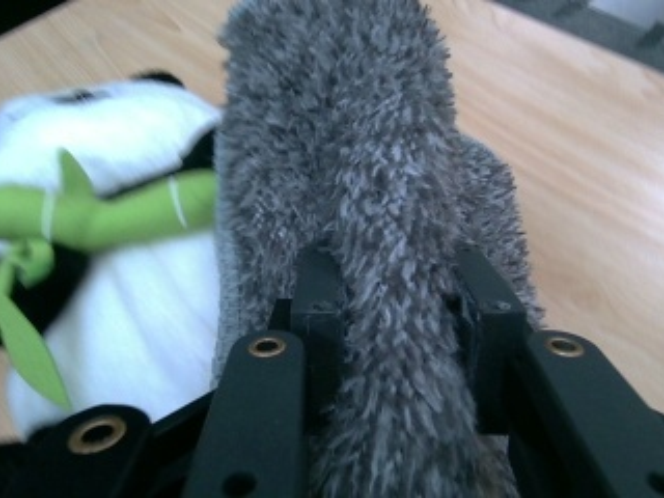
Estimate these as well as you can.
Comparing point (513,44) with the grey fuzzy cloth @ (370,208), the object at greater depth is point (513,44).
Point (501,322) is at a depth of 72 mm.
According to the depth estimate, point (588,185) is 267 mm from the camera.
